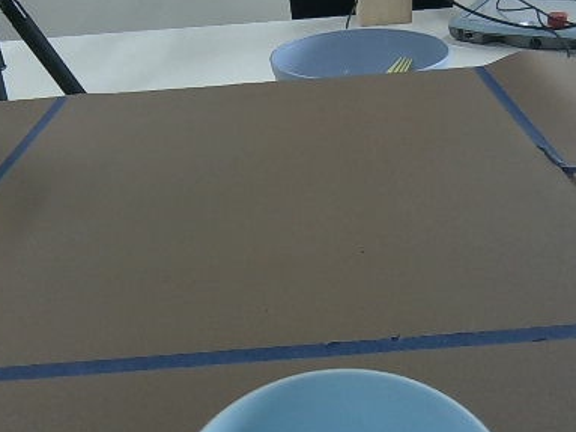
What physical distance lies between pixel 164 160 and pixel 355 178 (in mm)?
149

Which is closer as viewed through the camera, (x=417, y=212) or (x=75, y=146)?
(x=417, y=212)

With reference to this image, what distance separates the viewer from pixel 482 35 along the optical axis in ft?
3.482

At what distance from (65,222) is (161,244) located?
0.077 metres

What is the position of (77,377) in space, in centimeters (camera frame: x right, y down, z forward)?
(-9.6, 7.3, 32.4)

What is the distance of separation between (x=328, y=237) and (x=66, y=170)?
0.224 meters

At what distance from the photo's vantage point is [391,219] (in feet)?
1.394

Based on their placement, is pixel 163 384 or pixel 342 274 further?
pixel 342 274

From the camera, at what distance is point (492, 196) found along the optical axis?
0.439 metres

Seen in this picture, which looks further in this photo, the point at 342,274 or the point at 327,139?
the point at 327,139

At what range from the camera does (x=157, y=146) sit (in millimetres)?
553

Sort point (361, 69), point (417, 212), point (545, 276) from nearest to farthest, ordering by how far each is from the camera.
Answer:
point (545, 276) < point (417, 212) < point (361, 69)

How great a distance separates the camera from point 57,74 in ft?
2.891

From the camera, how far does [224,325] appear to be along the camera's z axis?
0.347m

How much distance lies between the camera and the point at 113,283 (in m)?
0.389

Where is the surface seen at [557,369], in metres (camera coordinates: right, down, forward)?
(0.117, 0.067, 0.300)

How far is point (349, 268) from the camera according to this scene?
0.383 meters

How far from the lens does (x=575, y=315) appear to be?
0.331 m

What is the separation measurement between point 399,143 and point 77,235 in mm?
239

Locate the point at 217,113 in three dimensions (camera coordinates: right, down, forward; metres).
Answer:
(-0.061, -0.088, 0.606)

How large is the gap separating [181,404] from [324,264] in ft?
0.395

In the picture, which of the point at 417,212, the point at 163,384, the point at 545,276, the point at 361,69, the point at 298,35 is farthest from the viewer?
the point at 298,35

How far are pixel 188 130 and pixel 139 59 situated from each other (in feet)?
2.040
